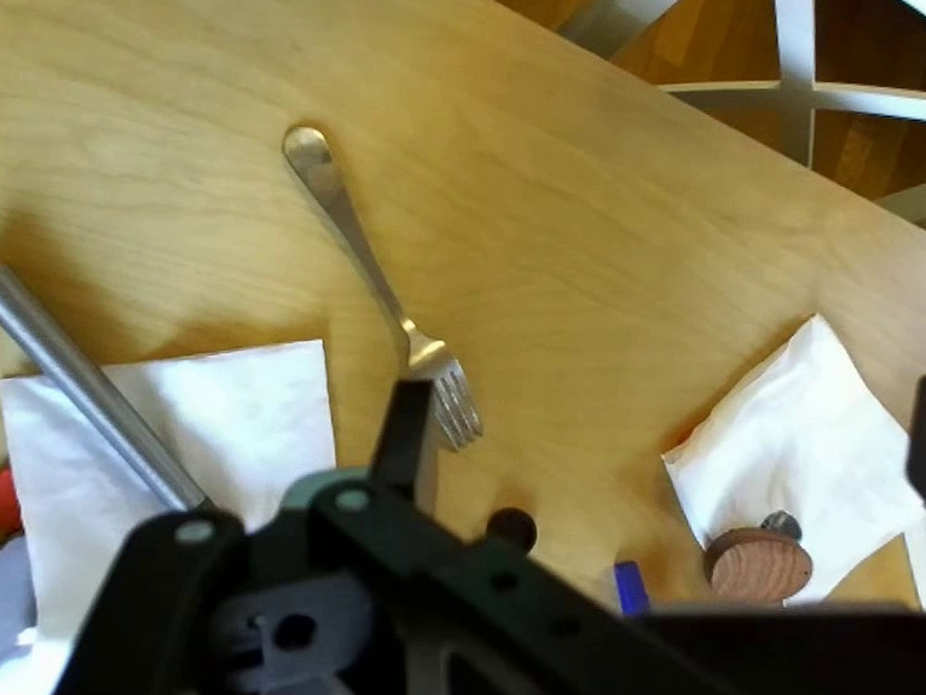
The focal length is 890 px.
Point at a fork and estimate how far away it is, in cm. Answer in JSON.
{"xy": [305, 145], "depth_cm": 48.7}
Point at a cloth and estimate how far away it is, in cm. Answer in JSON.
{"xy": [799, 447], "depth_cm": 60.9}
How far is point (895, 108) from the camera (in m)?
0.654
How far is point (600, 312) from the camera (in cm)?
55.8
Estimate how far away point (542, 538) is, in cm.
55.1
